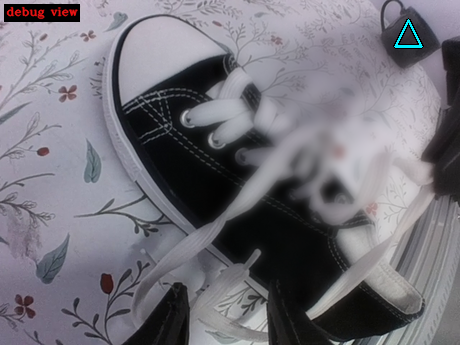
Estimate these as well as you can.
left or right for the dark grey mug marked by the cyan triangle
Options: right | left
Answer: right
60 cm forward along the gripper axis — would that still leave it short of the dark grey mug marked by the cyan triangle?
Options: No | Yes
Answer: No
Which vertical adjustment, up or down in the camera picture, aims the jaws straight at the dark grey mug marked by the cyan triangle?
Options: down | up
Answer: up
